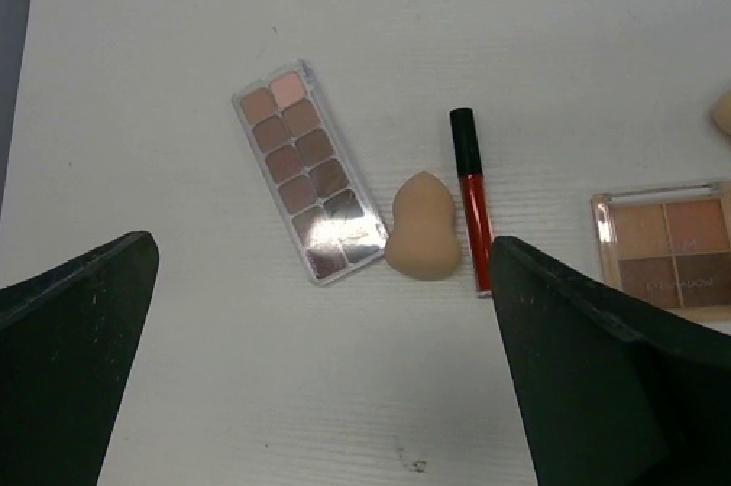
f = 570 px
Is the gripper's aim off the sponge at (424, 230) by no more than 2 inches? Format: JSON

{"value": false}

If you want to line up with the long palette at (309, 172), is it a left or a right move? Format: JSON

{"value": "left"}

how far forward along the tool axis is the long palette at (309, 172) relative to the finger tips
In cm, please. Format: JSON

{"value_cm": 13.4}

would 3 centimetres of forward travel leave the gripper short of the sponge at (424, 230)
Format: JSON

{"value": true}

